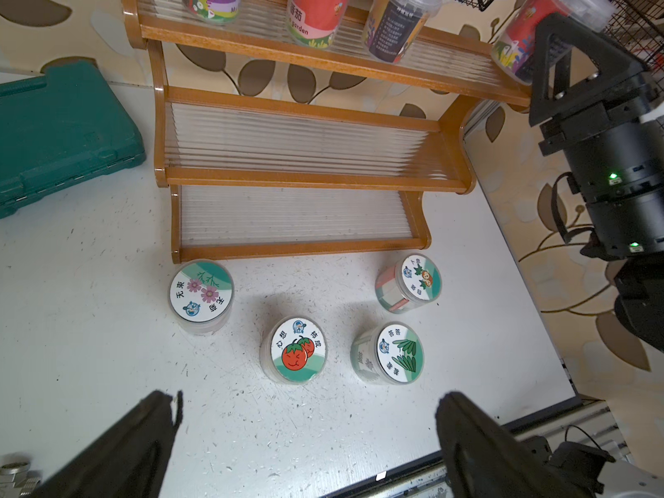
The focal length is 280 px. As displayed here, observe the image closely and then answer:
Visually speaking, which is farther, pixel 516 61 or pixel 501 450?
pixel 516 61

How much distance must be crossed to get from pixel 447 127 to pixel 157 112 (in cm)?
47.7

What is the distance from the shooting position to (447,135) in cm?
53.2

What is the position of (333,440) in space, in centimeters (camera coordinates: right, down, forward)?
(0.0, 26.7, 41.7)

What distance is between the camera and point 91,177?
413 mm

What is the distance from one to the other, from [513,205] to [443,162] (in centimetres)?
41.2

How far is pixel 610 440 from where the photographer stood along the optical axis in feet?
2.000

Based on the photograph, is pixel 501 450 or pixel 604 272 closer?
pixel 501 450

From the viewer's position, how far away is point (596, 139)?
0.862ft

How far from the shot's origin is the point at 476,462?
82mm

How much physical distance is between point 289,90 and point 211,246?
0.415 meters

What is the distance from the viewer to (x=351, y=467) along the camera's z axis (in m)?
0.413

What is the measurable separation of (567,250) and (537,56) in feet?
1.932

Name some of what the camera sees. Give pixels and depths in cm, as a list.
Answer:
- red tub [313, 24]: 26.7 cm
- tomato lid [297, 350]: 36.4 cm
- shelf [299, 177]: 37.5 cm
- counter [61, 302]: 35.2 cm

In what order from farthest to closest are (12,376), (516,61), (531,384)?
(531,384) → (12,376) → (516,61)

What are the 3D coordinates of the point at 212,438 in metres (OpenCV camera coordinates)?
(-0.162, 0.238, 0.362)

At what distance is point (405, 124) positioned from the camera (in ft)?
1.677

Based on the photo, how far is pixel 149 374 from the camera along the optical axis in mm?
360
